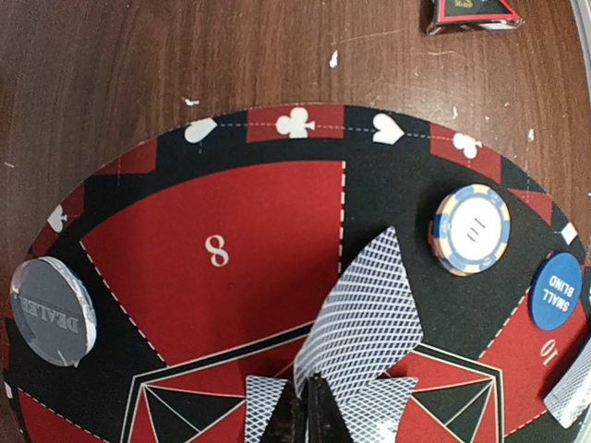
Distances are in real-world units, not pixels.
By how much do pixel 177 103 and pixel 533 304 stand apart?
0.707 feet

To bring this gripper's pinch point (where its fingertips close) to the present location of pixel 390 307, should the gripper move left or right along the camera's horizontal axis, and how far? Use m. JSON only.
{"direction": "right", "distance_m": 0.037}

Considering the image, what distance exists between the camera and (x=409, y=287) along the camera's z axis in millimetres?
139

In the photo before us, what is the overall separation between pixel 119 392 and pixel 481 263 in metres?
0.201

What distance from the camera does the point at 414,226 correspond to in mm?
136

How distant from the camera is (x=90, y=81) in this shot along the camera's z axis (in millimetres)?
122

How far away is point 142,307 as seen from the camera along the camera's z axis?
0.134 meters

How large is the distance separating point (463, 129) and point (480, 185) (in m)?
0.033

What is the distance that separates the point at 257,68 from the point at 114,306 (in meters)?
0.134

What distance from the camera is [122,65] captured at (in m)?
0.123

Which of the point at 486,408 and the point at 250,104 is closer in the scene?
the point at 250,104

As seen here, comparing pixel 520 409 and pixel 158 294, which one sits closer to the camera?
pixel 158 294

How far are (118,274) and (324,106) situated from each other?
0.408 ft

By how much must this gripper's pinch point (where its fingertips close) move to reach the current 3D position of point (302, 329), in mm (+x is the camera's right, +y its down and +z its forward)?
(-2, -7, 45)

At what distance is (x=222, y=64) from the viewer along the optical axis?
126 mm

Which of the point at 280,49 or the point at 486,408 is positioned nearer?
the point at 280,49

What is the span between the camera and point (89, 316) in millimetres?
127

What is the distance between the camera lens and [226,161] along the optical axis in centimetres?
12.9

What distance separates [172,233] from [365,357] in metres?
0.101

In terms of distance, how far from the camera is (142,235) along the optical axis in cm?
13.0

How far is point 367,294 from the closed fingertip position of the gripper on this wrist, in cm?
4.8

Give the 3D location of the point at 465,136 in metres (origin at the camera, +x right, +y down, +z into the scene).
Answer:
(0.079, -0.046, 0.133)

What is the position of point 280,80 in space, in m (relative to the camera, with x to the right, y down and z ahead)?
(-0.011, -0.067, 0.129)

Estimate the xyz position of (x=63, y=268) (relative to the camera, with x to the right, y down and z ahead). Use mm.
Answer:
(-123, 19, 125)

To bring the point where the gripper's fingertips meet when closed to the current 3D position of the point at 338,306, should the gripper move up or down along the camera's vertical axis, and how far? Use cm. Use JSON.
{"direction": "up", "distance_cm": 2.3}
